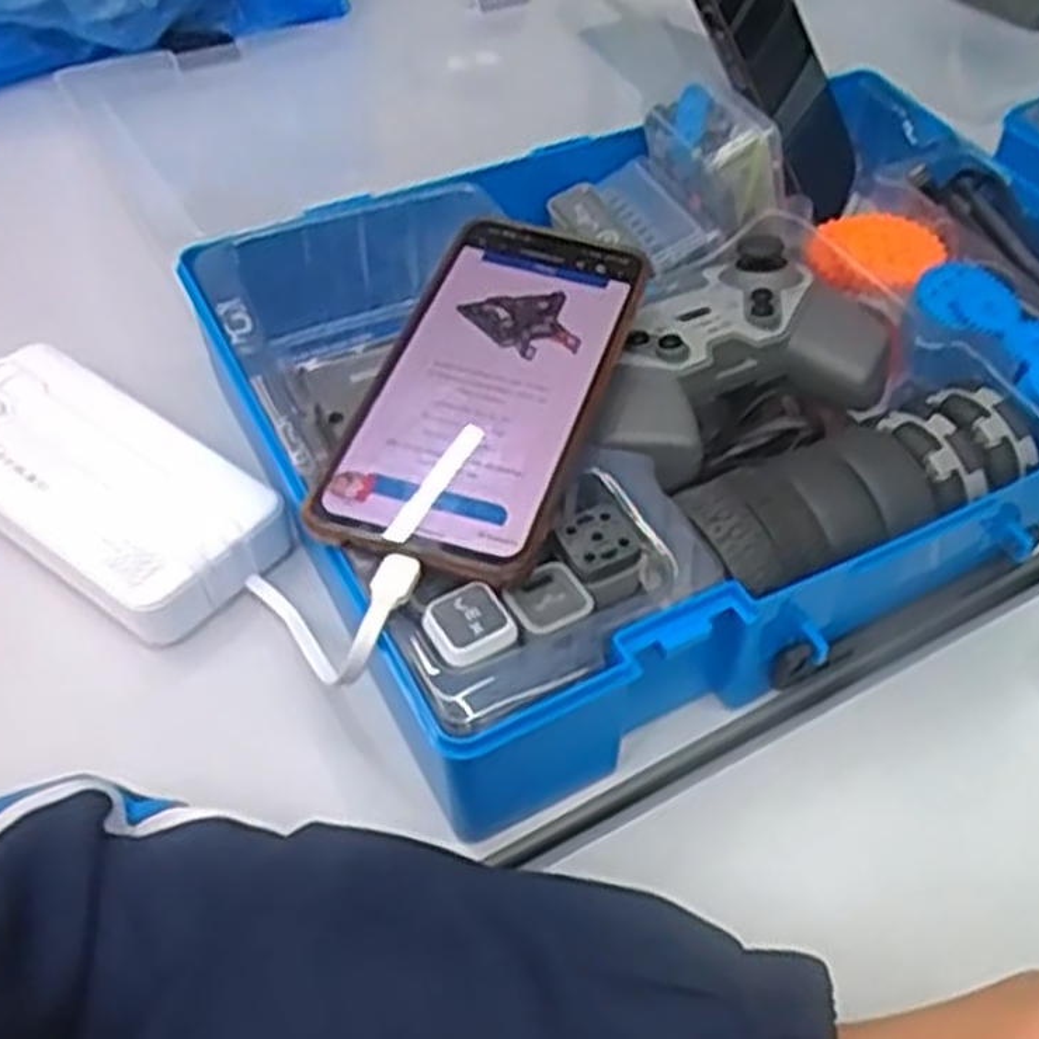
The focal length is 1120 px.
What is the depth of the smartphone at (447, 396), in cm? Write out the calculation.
Opposite edges: (546, 229), (410, 556)
Physical size parallel to the image plane: about 12.4 cm
Size in the image = sqrt((546 - 410)^2 + (556 - 229)^2) = 354 px
Distance = focal length * physical size / size in the image = 1120 * 12.4 / 354 = 39.2 cm
